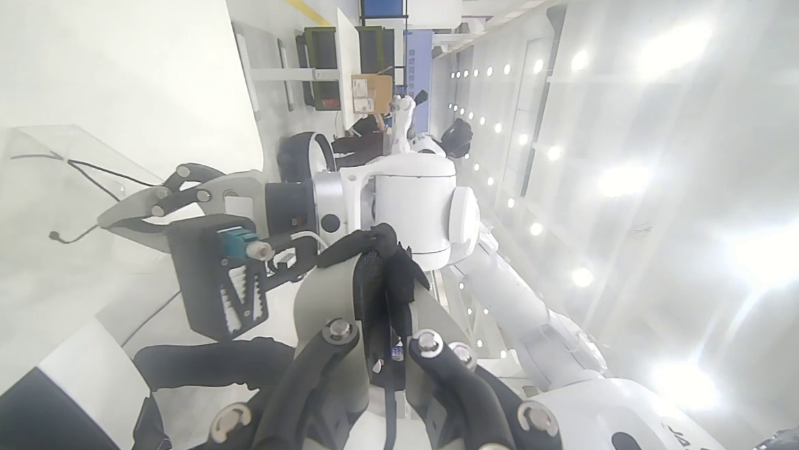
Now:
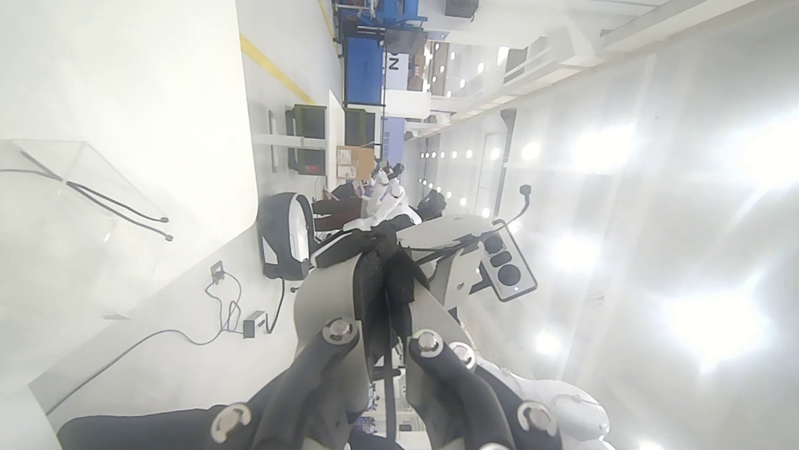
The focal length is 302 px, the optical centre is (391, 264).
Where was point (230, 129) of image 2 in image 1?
[221, 79]
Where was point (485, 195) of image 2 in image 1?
[523, 118]
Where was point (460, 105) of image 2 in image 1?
[498, 7]
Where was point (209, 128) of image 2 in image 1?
[198, 83]
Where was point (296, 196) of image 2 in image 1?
[314, 136]
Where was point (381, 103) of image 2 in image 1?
[403, 14]
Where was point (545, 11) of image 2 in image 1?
out of view
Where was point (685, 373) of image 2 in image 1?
[730, 306]
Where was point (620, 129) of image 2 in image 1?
[697, 20]
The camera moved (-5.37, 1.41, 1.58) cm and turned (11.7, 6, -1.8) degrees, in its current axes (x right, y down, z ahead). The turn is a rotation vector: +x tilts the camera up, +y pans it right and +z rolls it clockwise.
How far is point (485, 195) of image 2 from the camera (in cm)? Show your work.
Same point in image 1: (523, 118)
Lens distortion: small
Without the rotation = (523, 118) rotated by (-11.7, -6, 1.8) degrees = (482, 195)
Disparity in x = 482 - 485 = -3 px, too small to triangulate
Estimated depth ≈ 625.5 cm
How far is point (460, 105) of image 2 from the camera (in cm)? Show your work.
Same point in image 1: (498, 7)
Lens distortion: small
Without the rotation = (498, 7) rotated by (-11.7, -6, 1.8) degrees = (458, 106)
Disparity in x = 458 - 460 = -2 px, too small to triangulate
Estimated depth ≈ 625.2 cm
